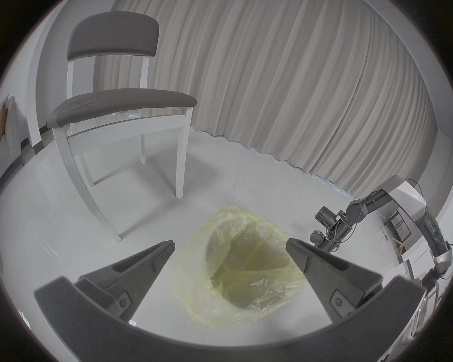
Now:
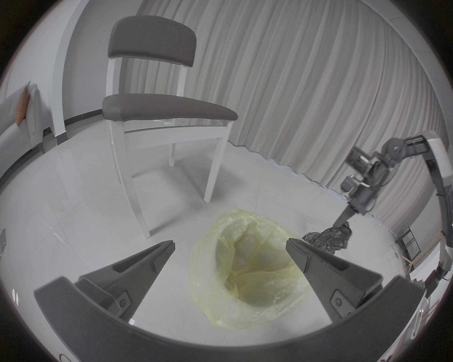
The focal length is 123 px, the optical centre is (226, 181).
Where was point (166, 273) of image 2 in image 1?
hidden
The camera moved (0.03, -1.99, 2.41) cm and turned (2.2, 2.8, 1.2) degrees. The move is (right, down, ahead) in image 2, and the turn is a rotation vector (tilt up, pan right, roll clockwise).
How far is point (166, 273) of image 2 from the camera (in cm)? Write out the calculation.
Same point in image 1: hidden, so can't triangulate
Depth ≈ 35.4 cm
